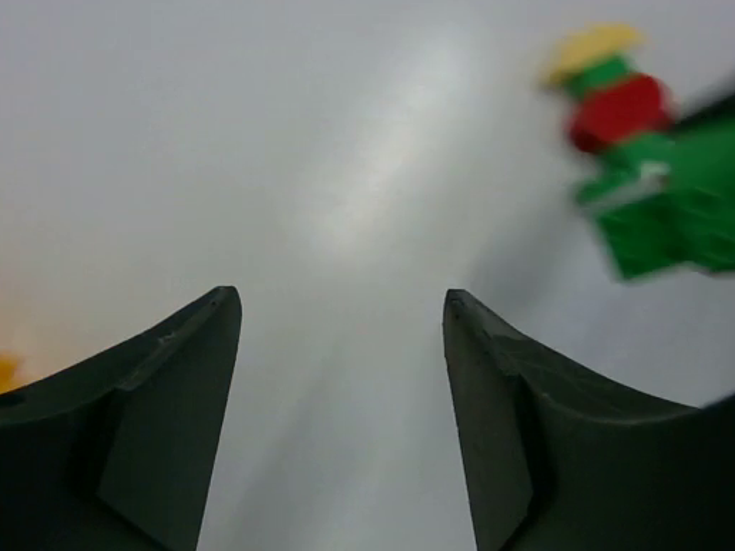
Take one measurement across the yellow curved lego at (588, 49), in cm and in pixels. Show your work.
Real span: about 2.3 cm
Opposite edges: (579, 31), (595, 62)
Span in pixels = sqrt((595 - 579)^2 + (62 - 31)^2) = 35 px
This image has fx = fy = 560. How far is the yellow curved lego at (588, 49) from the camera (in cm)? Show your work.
Depth = focal length * real span / span in pixels = 560 * 2.3 / 35 = 36.8 cm
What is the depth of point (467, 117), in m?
0.387
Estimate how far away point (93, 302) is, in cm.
35.4
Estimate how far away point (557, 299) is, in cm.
38.2
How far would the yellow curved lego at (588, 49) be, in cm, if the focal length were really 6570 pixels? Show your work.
Depth = focal length * real span / span in pixels = 6570 * 2.3 / 35 = 431.7 cm
